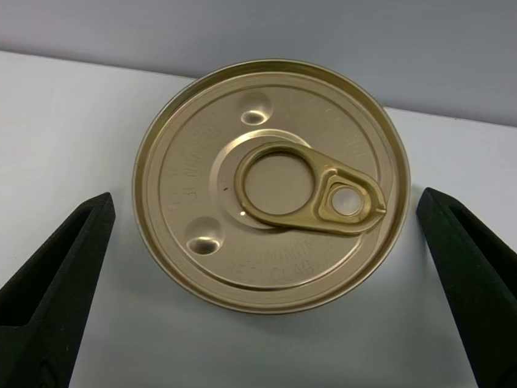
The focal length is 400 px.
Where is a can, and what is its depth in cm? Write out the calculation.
Pixel: (271, 217)
Edges: (133, 186), (409, 186)
Apparent span = 409 - 133 = 276 px
True span ≈ 7.6 cm
Distance = focal length · true span / apparent span = 400 · 7.6 / 276 = 11.0 cm
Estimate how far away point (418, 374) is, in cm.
12.2
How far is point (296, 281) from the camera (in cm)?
10.0
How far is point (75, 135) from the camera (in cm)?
16.0
